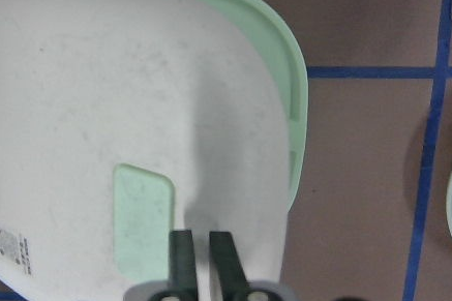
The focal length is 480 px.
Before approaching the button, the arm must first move 0.8 in to the left and 0.1 in up.
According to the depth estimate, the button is 7.7 in from the camera.
